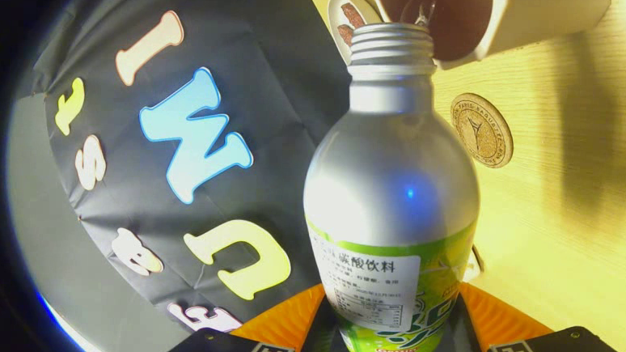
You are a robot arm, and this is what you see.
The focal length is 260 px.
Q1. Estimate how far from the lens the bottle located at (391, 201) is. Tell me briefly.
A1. The depth of the bottle located at (391, 201) is 7.0 cm.

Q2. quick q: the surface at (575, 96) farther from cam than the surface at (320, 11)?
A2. no

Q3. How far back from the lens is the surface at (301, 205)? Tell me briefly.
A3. The range from the camera to the surface at (301, 205) is 74.7 cm.

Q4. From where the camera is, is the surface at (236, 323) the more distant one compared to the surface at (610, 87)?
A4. yes

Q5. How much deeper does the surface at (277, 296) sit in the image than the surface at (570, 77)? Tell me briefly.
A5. With the surface at (570, 77) set to zero depth, the surface at (277, 296) sits at 72.7 cm.

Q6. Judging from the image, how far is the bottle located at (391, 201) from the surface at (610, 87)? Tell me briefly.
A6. The distance of the bottle located at (391, 201) from the surface at (610, 87) is about 17.6 cm.

